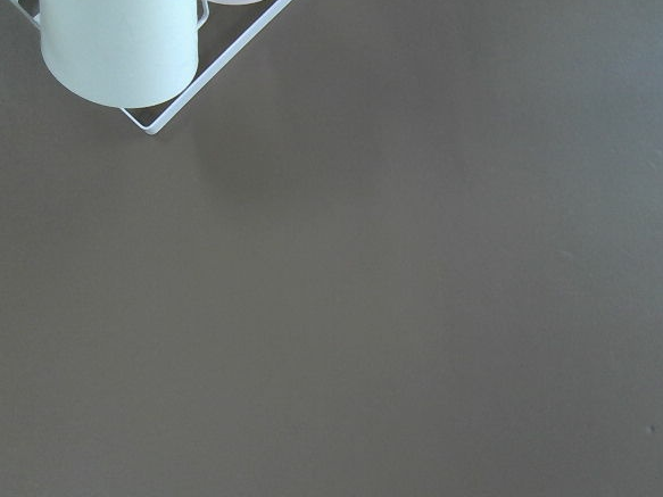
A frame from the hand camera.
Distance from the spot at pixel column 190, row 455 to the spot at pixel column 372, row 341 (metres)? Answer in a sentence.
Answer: A string stretched from the spot at pixel column 372, row 341 to the spot at pixel column 190, row 455 would measure 0.139 m.
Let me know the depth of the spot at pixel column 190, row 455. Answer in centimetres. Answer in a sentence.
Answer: The spot at pixel column 190, row 455 lies at roughly 34.3 cm from the camera.
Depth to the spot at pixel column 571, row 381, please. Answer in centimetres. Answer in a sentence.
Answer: The estimated depth of the spot at pixel column 571, row 381 from the camera is 36.7 cm.
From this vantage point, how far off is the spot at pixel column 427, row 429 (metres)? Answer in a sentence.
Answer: The spot at pixel column 427, row 429 appears at a camera distance of 0.357 m.
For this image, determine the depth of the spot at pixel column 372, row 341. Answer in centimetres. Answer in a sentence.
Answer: The camera sees the spot at pixel column 372, row 341 at a depth of 35.7 cm.
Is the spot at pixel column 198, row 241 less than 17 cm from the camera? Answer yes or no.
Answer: no
